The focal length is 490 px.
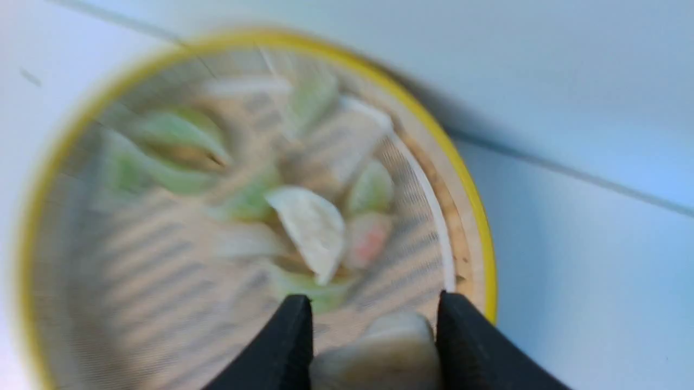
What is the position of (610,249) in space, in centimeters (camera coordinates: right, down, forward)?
(16.9, 3.0, 32.9)

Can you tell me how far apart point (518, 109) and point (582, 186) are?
79 millimetres

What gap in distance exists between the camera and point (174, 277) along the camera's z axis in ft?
0.99

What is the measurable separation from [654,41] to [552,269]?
16.8cm

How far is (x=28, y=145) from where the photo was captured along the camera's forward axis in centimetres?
33.8

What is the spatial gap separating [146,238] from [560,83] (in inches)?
10.02

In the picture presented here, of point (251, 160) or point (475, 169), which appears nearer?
point (251, 160)

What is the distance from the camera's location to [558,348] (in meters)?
0.32

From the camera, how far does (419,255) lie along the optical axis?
11.58 inches

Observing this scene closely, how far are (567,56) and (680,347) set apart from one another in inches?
8.52

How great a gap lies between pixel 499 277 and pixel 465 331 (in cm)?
24.7

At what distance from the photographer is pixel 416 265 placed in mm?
293

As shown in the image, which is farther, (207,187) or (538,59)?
(207,187)

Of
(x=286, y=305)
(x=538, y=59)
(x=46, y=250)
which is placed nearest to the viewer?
(x=286, y=305)

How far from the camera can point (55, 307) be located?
286 mm

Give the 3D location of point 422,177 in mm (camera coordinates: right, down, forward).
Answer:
(40, -16, 298)

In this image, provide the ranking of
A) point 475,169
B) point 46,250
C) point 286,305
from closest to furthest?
point 286,305 → point 46,250 → point 475,169

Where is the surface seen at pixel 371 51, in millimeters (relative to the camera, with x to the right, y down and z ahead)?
(8, -89, 285)

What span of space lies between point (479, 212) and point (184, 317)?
0.18 metres

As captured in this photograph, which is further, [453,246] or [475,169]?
[475,169]

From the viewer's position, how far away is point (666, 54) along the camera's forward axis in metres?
0.21

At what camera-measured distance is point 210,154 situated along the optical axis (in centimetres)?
29.2

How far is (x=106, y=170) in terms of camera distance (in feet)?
0.98
